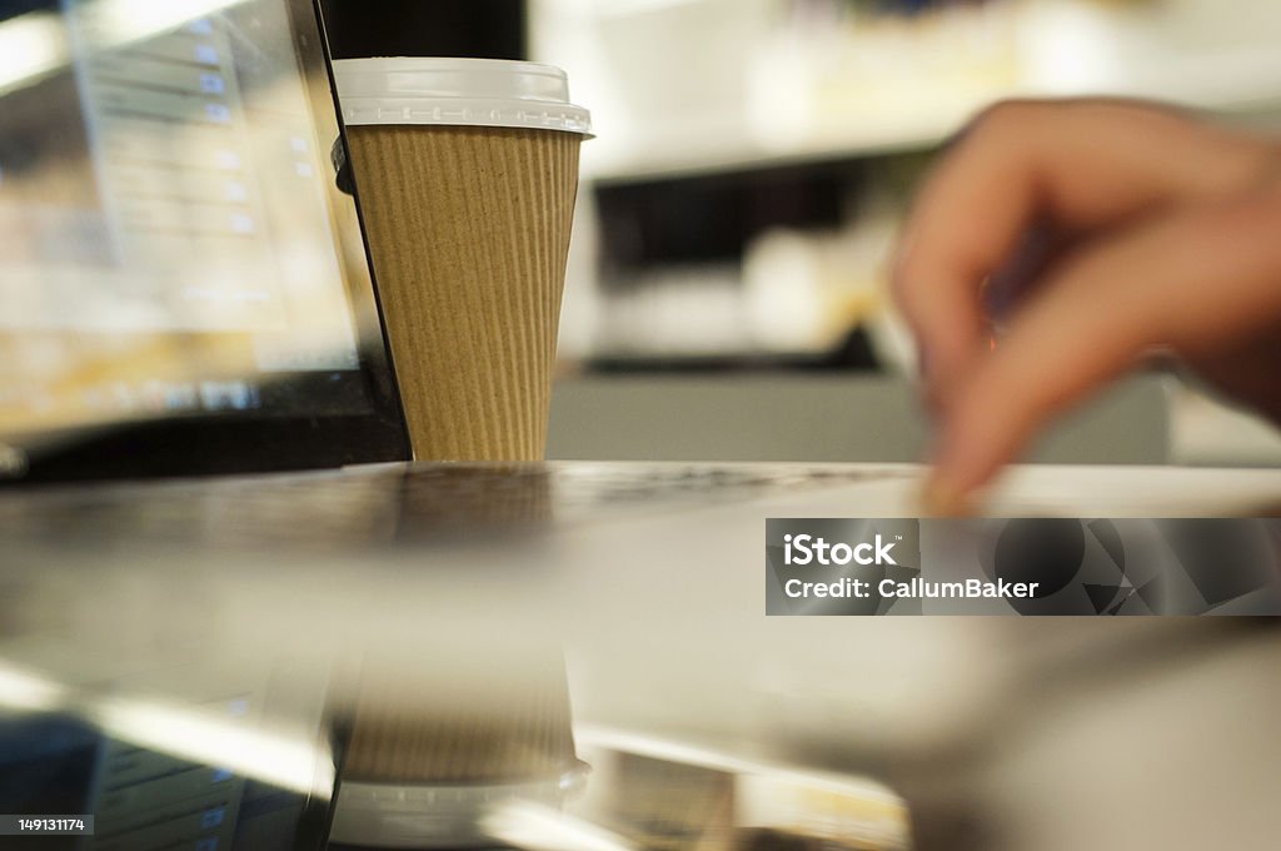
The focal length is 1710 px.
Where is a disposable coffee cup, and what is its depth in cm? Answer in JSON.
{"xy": [465, 238], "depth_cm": 57.0}
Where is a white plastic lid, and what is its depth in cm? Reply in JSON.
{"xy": [457, 93], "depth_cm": 56.6}
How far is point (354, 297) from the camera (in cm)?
53.7
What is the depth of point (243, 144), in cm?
52.2
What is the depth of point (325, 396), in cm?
51.9
